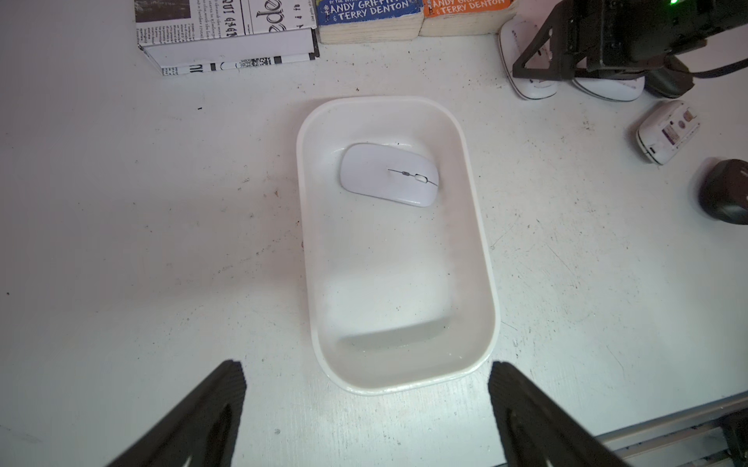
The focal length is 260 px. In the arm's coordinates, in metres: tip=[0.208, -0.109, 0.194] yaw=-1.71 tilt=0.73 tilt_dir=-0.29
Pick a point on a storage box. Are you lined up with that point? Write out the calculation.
Storage box: pixel (388, 275)
Going straight down, the gripper lands at: (352, 328)
Offset right in the picture ≈ 0.038 m
Offset up in the picture ≈ 0.051 m
Picture right, in the arm's axes = (cos(yaw), sin(yaw)) = (cos(-1.71), sin(-1.71)) = (-0.139, -0.990)
Picture up, in the arm's axes = (-sin(yaw), cos(yaw)) = (0.990, -0.139)
Move = offset right × picture right + offset up × picture up = 0.038 × (-0.139, -0.990) + 0.051 × (0.990, -0.139) = (0.045, -0.045) m
Target = tip + move = (0.208, -0.109) + (0.045, -0.045) = (0.253, -0.154) m
Distance to move = √(0.045² + (-0.045)²) = 0.064 m
Lined up (within 0.02 m)? 0.064 ≥ 0.02, so no
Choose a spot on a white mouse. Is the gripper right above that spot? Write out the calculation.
White mouse: pixel (390, 175)
Going straight down, the gripper lands at: (352, 328)
Offset right in the picture ≈ 0.037 m
Offset up in the picture ≈ 0.148 m
Picture right, in the arm's axes = (cos(yaw), sin(yaw)) = (cos(-1.71), sin(-1.71)) = (-0.139, -0.990)
Picture up, in the arm's axes = (-sin(yaw), cos(yaw)) = (0.990, -0.139)
Move = offset right × picture right + offset up × picture up = 0.037 × (-0.139, -0.990) + 0.148 × (0.990, -0.139) = (0.141, -0.057) m
Target = tip + move = (0.208, -0.109) + (0.141, -0.057) = (0.349, -0.166) m
Distance to move = √(0.141² + (-0.057)²) = 0.152 m
Lined up (within 0.02 m)? 0.152 ≥ 0.02, so no
